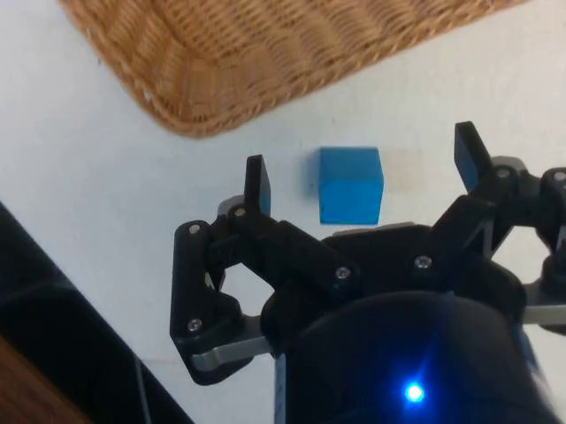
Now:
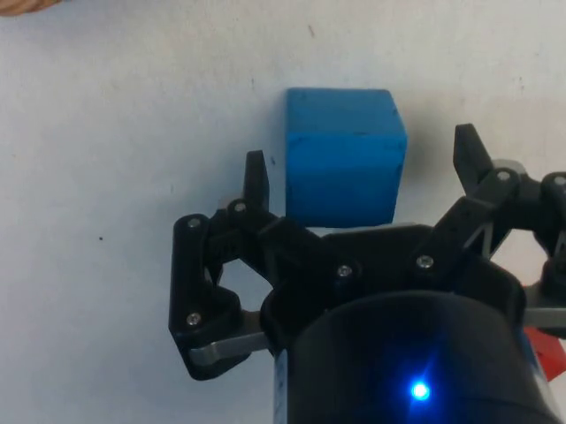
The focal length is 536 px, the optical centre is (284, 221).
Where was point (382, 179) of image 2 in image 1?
[371, 202]
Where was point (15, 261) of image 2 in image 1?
[155, 239]
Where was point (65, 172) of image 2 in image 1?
[191, 190]
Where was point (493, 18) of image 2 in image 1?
[434, 112]
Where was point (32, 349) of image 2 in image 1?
[157, 291]
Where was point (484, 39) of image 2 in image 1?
[430, 122]
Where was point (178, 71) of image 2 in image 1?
[259, 138]
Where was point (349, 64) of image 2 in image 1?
[355, 134]
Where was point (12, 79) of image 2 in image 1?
[168, 143]
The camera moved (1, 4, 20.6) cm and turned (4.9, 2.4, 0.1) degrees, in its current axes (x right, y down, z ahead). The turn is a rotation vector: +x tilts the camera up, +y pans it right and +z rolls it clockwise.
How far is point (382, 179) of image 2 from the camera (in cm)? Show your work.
Match in image 1: (371, 202)
Lens distortion: small
With the camera's turn undone = (371, 202) rotated by (-4.9, -2.4, -0.1) degrees = (348, 248)
Parallax in y = 248 - 179 = 69 px
Pixels from centre = 248 - 221 = 27 px
Depth = (focal length · move down - pixels from centre · move ahead) / parallax = (536 · 4 - 27 · 20.6) / 69 = (2144 - 556.2) / 69 = 1587.8 / 69 = 23.0 cm
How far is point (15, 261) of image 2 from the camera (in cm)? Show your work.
Match in image 1: (155, 239)
Lens distortion: small
With the camera's turn undone = (155, 239) rotated by (-4.9, -2.4, -0.1) degrees = (130, 286)
Parallax in x = 130 - 15 = 115 px
Pixels from centre = 130 - 284 = -154 px
Depth = (focal length · move right - pixels from centre · move ahead) / parallax = (536 · 1 - (-154) · 20.6) / 115 = (536 - (-3172.4)) / 115 = 3708.4 / 115 = 32.2 cm
